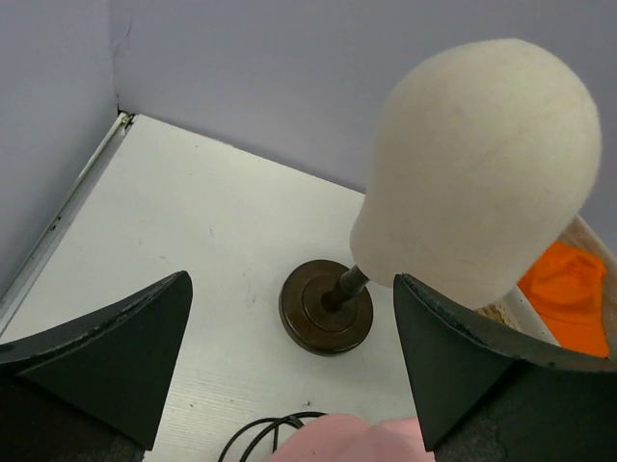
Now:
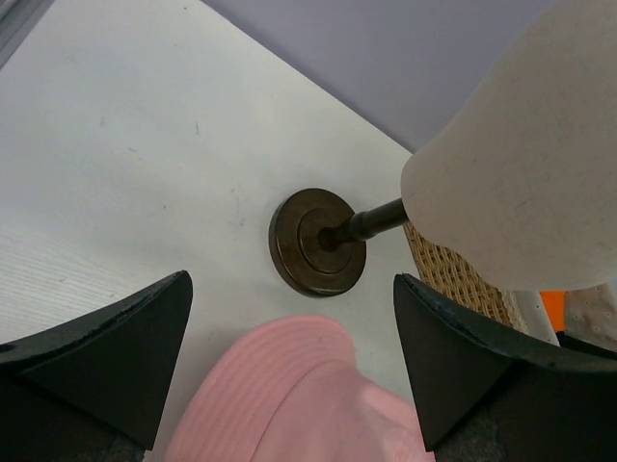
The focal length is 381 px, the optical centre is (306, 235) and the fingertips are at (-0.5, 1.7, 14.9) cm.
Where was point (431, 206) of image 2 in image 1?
[369, 255]
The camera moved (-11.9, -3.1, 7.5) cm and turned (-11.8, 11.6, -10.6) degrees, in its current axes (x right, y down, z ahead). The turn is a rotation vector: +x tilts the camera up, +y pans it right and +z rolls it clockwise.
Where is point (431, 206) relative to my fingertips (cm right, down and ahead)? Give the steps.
Match in image 1: (369, 255)
Lens distortion: small
Corrected for the turn = (369, 255) rotated by (11.8, -11.6, 10.6) degrees = (294, 181)
Disparity in x = 294 − 431 = -137 px
Pixels from centre = 294 − 306 = -12 px
Depth = (focal length × move right − pixels from centre × move ahead) ÷ disparity = (381 × (-11.9) − (-12) × 7.5) ÷ (-137) = (-4533.9 − (-90)) ÷ (-137) = -4443.9 ÷ (-137) = 32.4 cm
Right of the camera = (x − centre x) × depth ÷ focal length = (431 − 306) × 32.4 ÷ 381 = 10.6 cm
Down from the camera = (y − centre y) × depth ÷ focal length = (206 − 235) × 32.4 ÷ 381 = -2.5 cm
From the fingertips = (right, down, depth) − fingertips = (10.6, -2.5, 32.4) − (-0.5, 1.7, 14.9) = (11.1, -4.2, 17.5) cm
Between the fingers? no
